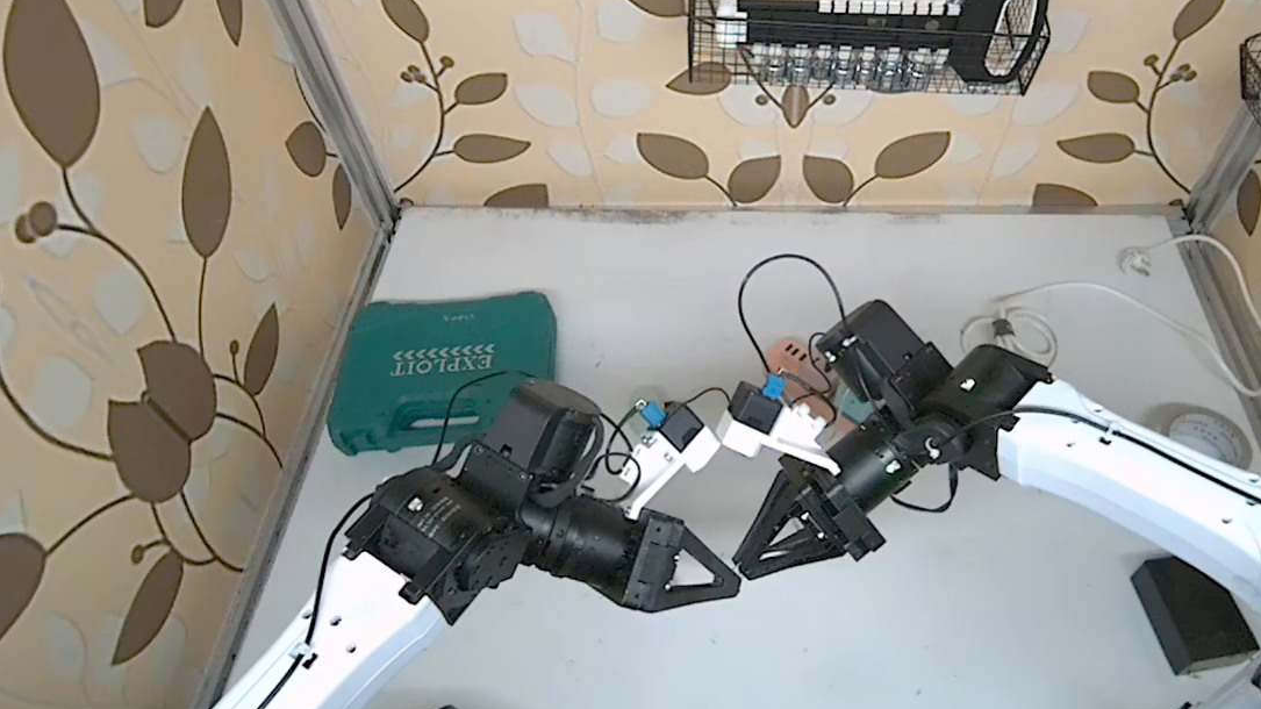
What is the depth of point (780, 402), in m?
0.636
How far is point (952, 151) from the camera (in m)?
1.185
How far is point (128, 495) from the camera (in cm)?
76.7
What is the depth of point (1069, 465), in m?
0.526
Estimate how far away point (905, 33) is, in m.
0.848
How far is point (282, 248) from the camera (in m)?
1.030
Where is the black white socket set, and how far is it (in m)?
(984, 24), 0.855 m
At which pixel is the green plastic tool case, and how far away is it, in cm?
(403, 377), 99.5 cm
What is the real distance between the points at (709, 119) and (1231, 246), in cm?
74.4
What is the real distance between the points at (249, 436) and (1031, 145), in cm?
103.9
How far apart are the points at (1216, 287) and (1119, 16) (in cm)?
41.2
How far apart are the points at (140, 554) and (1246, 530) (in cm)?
88.9
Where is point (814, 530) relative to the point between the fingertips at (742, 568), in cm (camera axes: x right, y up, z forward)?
5.4, 3.3, -1.3
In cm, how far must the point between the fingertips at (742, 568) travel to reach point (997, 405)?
23.8
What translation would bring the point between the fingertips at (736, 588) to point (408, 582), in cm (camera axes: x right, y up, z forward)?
-18.1, 6.2, -17.4
